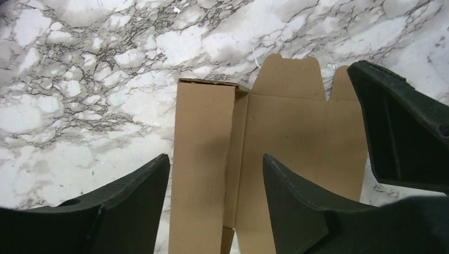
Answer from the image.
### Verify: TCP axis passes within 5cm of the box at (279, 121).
No.

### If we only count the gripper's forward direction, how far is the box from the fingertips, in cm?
9.9cm.

